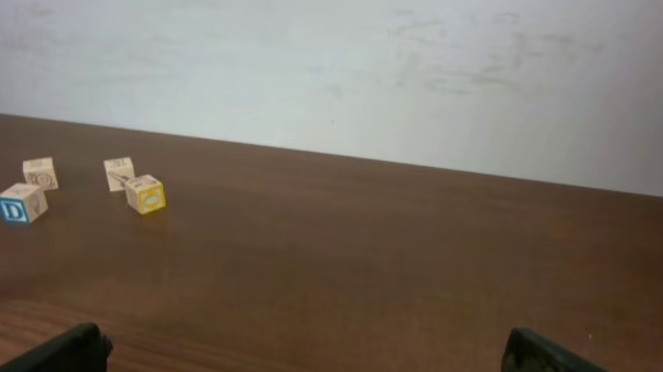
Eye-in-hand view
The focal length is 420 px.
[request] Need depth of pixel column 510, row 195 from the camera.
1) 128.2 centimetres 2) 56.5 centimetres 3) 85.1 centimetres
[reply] 2)
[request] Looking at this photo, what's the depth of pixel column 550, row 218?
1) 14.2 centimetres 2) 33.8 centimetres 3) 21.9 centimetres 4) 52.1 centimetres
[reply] 4)
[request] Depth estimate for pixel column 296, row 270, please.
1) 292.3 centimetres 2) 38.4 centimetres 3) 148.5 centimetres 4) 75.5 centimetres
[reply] 2)
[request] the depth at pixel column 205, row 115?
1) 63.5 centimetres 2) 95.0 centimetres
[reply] 1)
